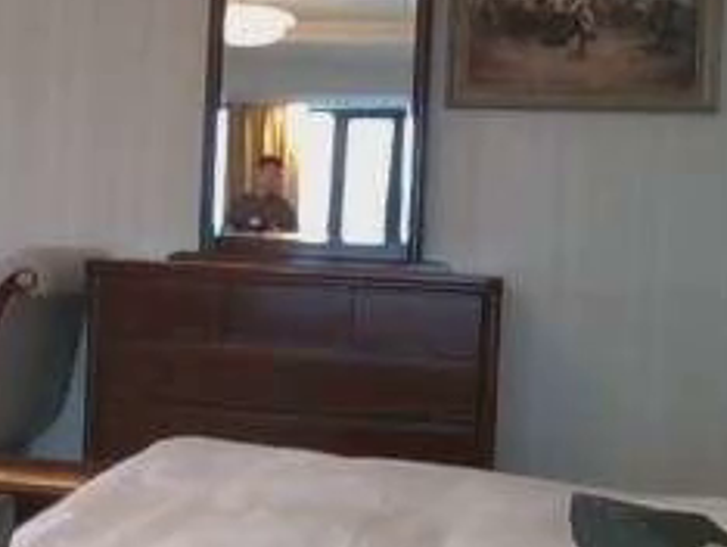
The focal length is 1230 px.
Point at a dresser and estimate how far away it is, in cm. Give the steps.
Position in the image: (365, 362)
Edges: (88, 362), (495, 362)
Span in the image = 495 - 88 = 407 px
Real span ≈ 110.3 cm
Depth = focal length * real span / span in the image = 1230 * 110.3 / 407 = 333.3 cm
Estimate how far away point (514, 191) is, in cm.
361.0
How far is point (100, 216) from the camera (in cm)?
384.6
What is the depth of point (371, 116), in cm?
366.7
